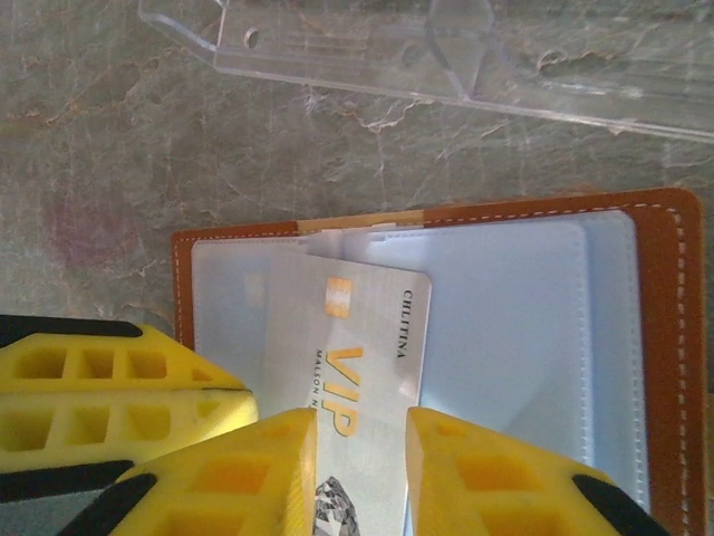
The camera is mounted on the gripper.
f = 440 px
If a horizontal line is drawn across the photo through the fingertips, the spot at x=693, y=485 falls below it.
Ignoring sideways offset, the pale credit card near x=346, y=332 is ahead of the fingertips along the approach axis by 3.6 centimeters.
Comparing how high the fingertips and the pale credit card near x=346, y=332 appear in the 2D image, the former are lower.
